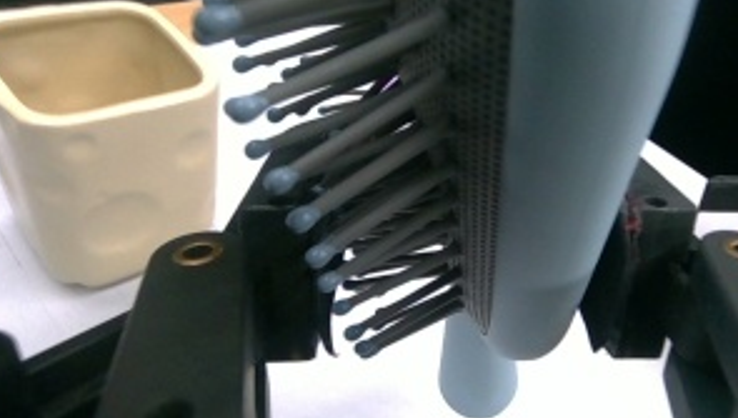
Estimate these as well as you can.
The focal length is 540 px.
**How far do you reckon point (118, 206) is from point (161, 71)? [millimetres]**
79 mm

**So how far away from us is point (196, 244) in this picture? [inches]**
3.3 in

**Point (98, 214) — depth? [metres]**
0.241 m

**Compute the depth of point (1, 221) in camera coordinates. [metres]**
0.298 m

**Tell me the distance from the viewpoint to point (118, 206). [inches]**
9.6 in

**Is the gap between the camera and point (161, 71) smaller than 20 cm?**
No

